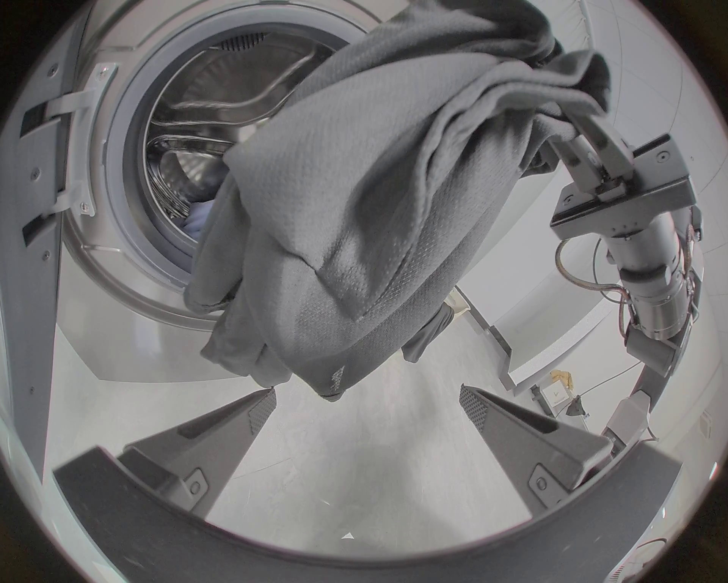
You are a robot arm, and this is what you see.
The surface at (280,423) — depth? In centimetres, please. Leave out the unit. 39.8
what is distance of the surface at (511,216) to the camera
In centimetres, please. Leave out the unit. 166.1
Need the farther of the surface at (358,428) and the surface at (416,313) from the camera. surface at (358,428)
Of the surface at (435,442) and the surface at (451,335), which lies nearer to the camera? surface at (435,442)
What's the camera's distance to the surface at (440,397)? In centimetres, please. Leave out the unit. 81.7
